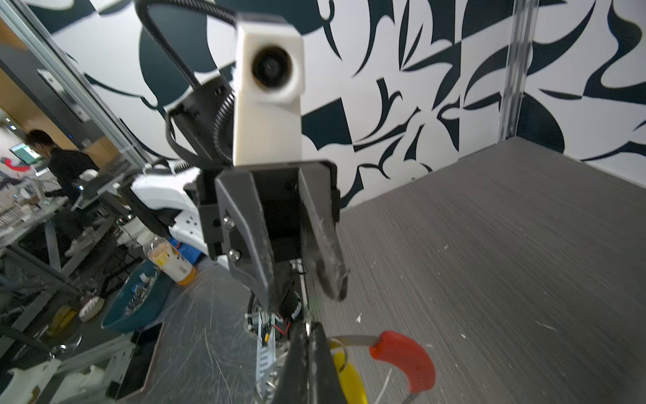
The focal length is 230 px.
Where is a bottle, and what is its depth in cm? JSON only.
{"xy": [160, 251], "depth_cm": 66.8}
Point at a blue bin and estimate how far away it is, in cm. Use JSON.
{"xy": [119, 323], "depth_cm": 62.1}
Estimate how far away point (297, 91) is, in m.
0.129
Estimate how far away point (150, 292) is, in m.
0.660
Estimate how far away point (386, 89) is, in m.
0.615
